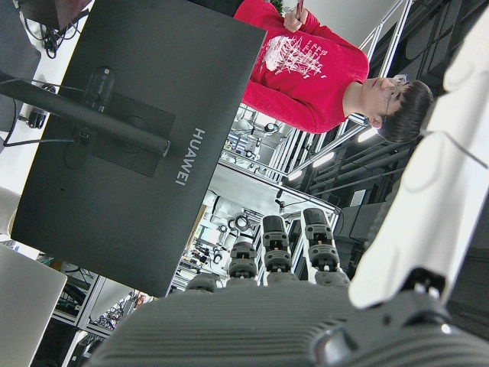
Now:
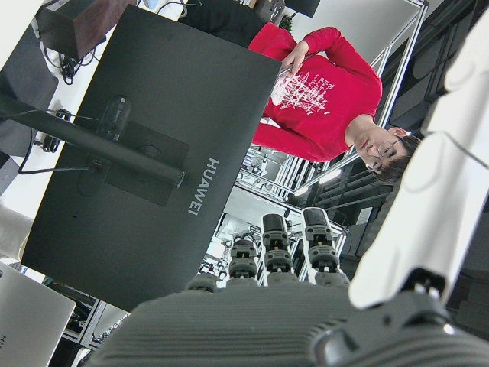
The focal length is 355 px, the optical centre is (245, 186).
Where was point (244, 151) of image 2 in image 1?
[232, 120]
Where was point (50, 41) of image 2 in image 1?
[30, 11]
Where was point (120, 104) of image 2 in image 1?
[104, 75]
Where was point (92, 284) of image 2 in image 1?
[82, 255]
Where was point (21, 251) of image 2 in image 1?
[10, 225]
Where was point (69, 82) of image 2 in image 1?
[52, 56]
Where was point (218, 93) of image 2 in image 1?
[203, 62]
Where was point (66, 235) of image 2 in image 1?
[55, 208]
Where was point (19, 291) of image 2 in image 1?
[10, 267]
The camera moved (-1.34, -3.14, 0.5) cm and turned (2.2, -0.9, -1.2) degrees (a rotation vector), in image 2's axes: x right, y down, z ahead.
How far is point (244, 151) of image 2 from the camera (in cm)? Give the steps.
Match in image 1: (232, 120)
Lens distortion: small
Corrected for the turn = (232, 120) rotated by (-2.2, 0.9, 1.2) degrees = (239, 134)
Disparity in y = 134 - 151 = -17 px
Pixels from centre = 134 - 186 = -52 px
Depth = (focal length · move down - pixels from centre · move ahead) / disparity = (355 · (-3.14) - (-52) · 0.5) / (-17) = (-1114.7 - (-26)) / (-17) = -1088.7 / (-17) = 64.0 cm
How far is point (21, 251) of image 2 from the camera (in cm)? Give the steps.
Match in image 1: (10, 225)
Lens distortion: small
Corrected for the turn = (10, 225) rotated by (-2.2, 0.9, 1.2) degrees = (16, 234)
Disparity in y = 234 - 251 = -17 px
Pixels from centre = 234 - 186 = 48 px
Depth = (focal length · move down - pixels from centre · move ahead) / disparity = (355 · (-3.14) - 48 · 0.5) / (-17) = (-1114.7 - 24) / (-17) = -1138.7 / (-17) = 67.0 cm
